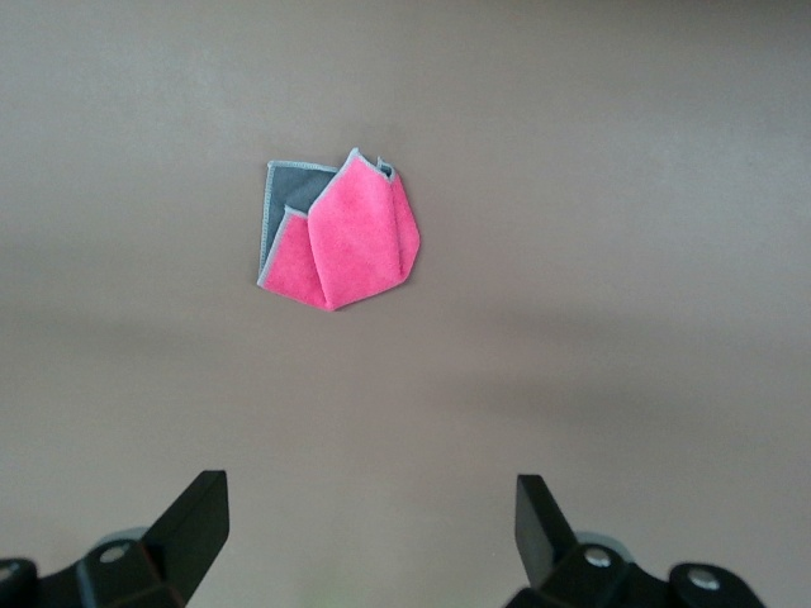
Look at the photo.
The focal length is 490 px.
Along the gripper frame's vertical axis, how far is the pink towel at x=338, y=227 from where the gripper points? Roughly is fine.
10 centimeters up
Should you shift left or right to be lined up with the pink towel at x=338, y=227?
left
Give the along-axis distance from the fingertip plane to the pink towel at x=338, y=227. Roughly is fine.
35 centimeters
